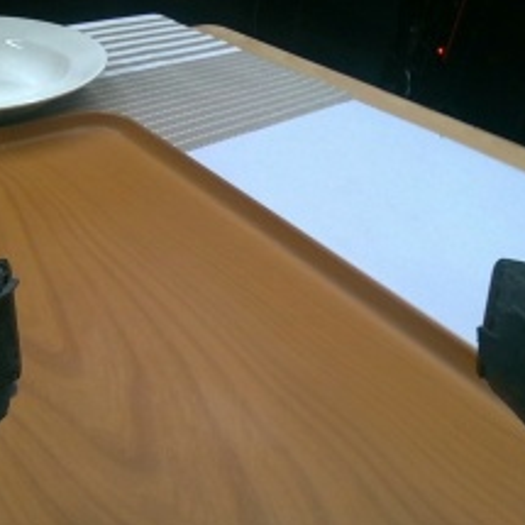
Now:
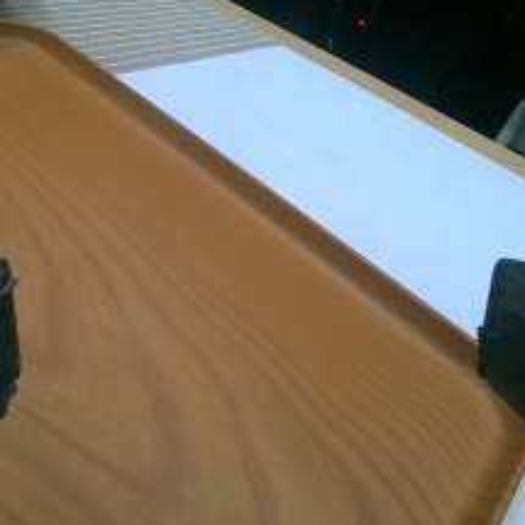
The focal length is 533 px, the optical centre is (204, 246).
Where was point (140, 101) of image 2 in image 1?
[214, 178]
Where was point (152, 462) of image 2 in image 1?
out of view
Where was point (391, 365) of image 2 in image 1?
[493, 454]
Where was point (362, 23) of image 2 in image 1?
[441, 51]
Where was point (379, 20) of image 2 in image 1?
[459, 47]
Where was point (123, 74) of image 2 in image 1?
[198, 149]
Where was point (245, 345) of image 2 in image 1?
[330, 436]
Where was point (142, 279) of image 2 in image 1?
[223, 367]
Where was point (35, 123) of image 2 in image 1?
[117, 210]
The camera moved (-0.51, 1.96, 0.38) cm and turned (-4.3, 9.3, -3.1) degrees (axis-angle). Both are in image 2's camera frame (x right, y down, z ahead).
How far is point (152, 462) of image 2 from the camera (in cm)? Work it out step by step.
In image 1: out of view, so can't triangulate
Depth ≈ 16.2 cm
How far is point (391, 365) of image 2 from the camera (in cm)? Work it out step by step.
In image 1: (493, 454)
Lens distortion: small
With the camera's turn undone = (493, 454) rotated by (4.3, -9.3, 3.1) degrees = (374, 409)
Shift in y = 409 − 365 = 44 px
Pixels from centre = 409 − 246 = 163 px
Depth = (focal length × move down − pixels from centre × move ahead) / shift = (533 × 1.96 − 163 × 0.38) / 44 = (1044.68 − 61.94) / 44 = 982.74 / 44 = 22.3 cm
